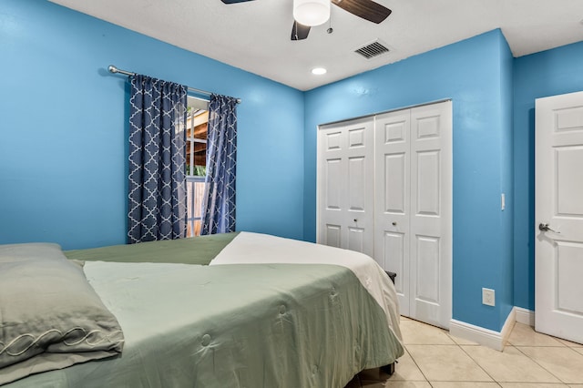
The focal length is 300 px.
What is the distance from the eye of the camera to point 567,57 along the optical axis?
253cm

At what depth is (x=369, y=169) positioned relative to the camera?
315 cm

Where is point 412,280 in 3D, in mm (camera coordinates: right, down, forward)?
(1154, 823, 2826)

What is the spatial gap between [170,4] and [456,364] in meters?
3.22

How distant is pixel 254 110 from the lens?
3.29 meters

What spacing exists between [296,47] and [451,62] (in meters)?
1.36

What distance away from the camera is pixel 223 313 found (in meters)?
1.06

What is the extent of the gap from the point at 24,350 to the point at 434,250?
9.09 ft

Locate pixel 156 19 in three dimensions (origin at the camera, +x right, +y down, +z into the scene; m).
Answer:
(-1.03, -1.32, 2.24)

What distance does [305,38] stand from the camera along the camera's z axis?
7.49 feet

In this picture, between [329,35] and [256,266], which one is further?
[329,35]

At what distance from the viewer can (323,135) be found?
362cm

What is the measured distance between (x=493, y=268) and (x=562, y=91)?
1652 mm

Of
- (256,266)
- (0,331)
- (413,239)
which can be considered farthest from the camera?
(413,239)

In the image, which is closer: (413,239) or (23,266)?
(23,266)

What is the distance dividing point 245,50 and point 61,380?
8.83ft

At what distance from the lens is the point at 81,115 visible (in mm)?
2166

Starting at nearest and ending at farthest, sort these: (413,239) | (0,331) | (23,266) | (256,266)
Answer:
(0,331) → (23,266) → (256,266) → (413,239)

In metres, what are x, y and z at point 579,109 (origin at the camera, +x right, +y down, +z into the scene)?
(2.30, -0.67, 2.36)

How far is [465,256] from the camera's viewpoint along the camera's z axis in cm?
248

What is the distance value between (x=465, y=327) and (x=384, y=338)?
1196mm

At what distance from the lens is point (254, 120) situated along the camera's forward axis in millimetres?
3293

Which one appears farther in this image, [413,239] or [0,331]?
[413,239]
